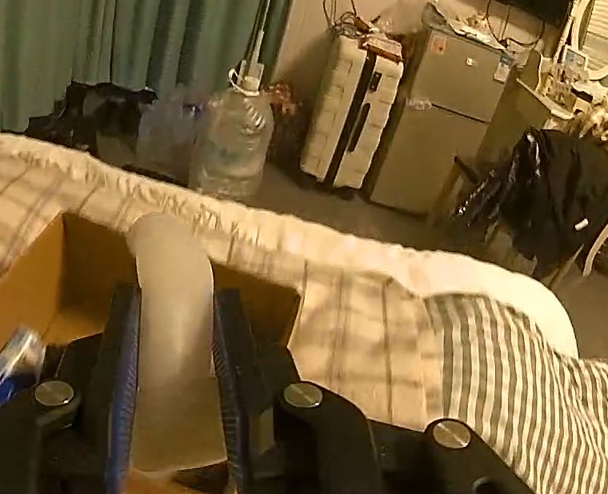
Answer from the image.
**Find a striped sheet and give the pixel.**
x=536, y=403

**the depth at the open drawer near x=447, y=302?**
No open drawer in view, so I can't say.

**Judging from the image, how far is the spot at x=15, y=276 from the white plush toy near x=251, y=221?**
I'd need a view that shows the white plush toy, and this one doesn't.

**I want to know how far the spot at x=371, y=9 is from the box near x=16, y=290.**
Just about 81.9 inches.

